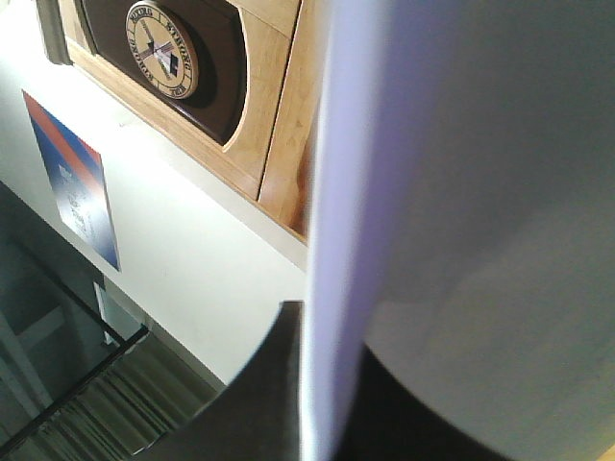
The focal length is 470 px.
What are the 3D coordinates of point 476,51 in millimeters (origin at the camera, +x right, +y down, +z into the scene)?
(85, -85, 245)

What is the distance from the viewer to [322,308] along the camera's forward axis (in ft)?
0.361

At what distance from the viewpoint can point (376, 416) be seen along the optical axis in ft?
0.229

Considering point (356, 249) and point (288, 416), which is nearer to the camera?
point (288, 416)

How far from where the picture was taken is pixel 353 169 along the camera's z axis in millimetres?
111

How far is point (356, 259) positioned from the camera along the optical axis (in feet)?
0.505

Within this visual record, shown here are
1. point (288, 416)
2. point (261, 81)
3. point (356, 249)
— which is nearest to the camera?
point (288, 416)

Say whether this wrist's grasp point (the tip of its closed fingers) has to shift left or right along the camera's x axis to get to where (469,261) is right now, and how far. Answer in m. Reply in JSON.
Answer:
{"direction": "right", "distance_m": 0.080}

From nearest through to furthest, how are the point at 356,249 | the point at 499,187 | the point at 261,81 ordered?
1. the point at 356,249
2. the point at 499,187
3. the point at 261,81

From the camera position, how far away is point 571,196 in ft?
0.711

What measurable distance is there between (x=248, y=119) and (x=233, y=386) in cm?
86.1

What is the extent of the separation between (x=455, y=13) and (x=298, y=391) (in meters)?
0.201

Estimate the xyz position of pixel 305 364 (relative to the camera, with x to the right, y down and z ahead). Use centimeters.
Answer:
(-0.1, 2.9, 9.6)

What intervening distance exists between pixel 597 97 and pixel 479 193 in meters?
0.068

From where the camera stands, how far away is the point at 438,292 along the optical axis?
0.810 ft

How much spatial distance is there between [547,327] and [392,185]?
141mm

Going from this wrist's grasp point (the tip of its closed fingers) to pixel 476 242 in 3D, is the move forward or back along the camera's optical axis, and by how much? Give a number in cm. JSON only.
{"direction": "forward", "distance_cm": 12.4}

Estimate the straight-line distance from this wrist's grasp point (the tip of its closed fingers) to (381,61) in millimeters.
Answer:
80

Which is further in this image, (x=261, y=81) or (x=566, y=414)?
(x=261, y=81)

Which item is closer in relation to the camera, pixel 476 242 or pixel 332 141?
pixel 332 141

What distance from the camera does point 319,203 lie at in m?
0.118

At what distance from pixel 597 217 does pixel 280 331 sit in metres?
0.179

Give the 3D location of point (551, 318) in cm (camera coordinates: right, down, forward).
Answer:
(12.7, 5.3, 25.4)

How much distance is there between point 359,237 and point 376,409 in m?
0.097

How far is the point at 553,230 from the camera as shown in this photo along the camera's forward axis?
0.751 feet

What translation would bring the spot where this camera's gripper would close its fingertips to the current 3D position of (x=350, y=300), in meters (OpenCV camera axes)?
(0.013, -0.005, 0.024)

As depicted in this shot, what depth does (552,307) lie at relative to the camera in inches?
9.84
